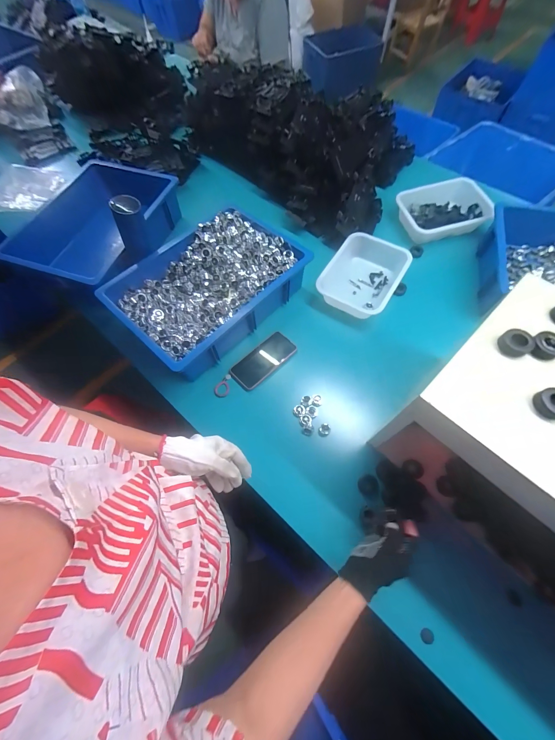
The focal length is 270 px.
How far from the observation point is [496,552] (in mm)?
490

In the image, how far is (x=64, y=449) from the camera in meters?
0.245

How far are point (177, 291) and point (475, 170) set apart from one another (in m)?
1.842

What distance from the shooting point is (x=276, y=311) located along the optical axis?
77.9 centimetres

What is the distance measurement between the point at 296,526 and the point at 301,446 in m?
0.163

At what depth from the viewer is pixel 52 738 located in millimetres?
137

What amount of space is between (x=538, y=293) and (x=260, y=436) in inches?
21.85

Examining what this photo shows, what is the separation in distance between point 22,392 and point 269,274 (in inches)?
22.02

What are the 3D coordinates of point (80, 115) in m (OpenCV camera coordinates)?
(-0.982, -1.255, 1.411)

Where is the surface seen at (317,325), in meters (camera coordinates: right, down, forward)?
(0.114, -0.123, 0.794)

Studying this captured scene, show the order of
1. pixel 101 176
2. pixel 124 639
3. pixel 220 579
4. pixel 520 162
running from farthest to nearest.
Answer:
pixel 520 162
pixel 101 176
pixel 220 579
pixel 124 639

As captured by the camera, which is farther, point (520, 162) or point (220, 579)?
point (520, 162)

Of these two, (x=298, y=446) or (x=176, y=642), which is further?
(x=298, y=446)

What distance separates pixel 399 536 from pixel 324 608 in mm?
155

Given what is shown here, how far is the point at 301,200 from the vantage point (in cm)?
90.0

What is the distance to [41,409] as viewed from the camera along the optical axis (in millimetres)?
267

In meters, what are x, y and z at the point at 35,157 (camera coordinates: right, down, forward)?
(-1.086, -0.944, 1.263)

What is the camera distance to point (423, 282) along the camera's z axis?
80.6cm

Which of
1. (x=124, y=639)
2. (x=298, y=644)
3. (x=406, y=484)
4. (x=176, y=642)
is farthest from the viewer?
(x=406, y=484)

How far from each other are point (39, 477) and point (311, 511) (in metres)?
0.467

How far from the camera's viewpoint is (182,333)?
25.15 inches

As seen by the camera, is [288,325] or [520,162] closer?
[288,325]

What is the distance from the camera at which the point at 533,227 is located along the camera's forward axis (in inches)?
33.27
